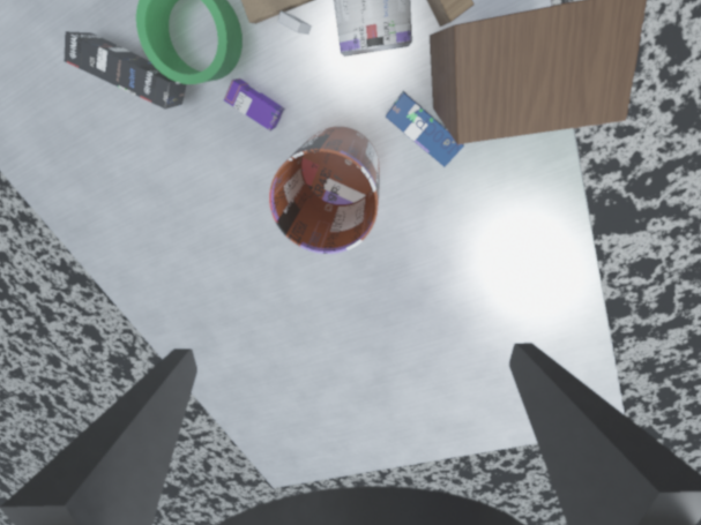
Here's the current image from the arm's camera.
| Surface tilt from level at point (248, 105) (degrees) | 0 |
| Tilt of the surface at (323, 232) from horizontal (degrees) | 89 |
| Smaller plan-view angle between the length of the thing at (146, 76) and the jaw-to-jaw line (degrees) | 25 |
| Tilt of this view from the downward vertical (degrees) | 30 |
